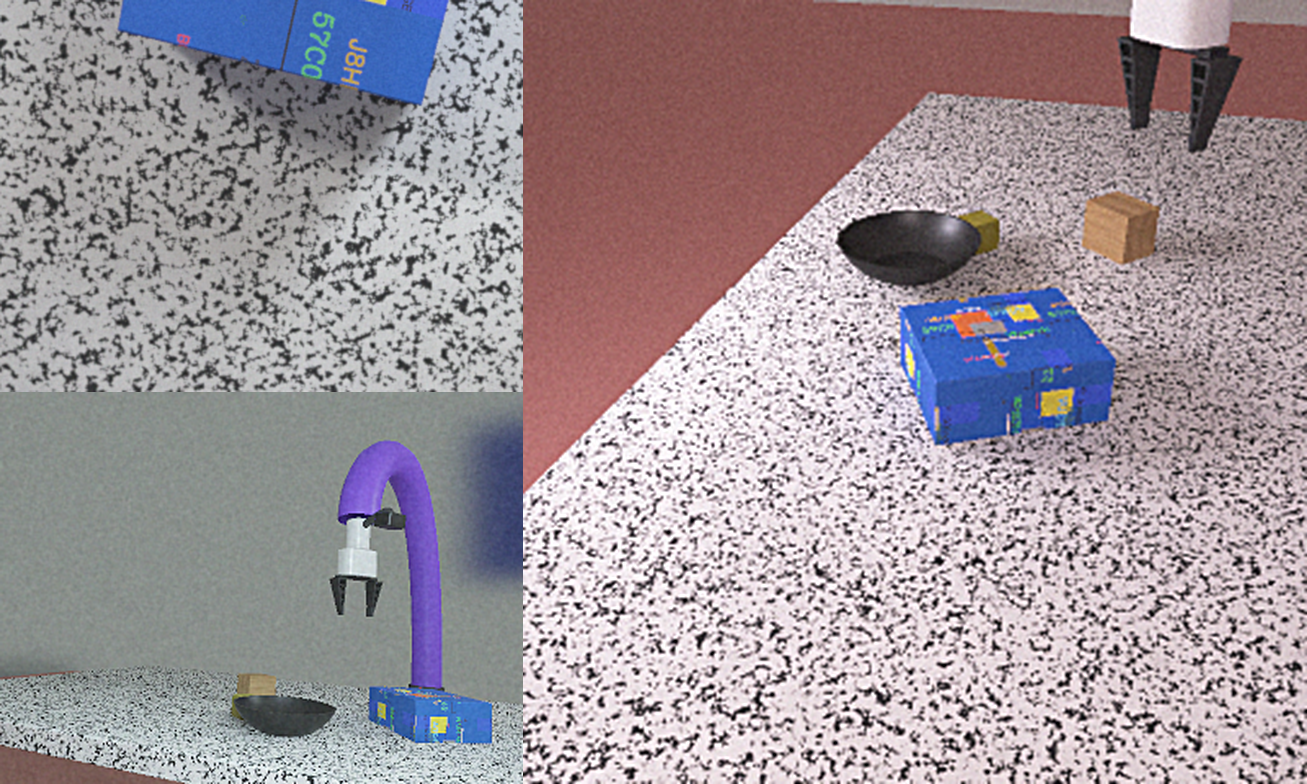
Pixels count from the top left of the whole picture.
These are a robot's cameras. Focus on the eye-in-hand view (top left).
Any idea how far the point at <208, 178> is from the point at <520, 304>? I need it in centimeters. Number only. 15.8
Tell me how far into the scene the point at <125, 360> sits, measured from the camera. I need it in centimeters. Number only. 35.2
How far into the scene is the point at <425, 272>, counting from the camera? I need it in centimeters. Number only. 32.0
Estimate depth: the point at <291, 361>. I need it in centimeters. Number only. 33.9
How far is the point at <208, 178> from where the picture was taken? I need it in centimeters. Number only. 32.9
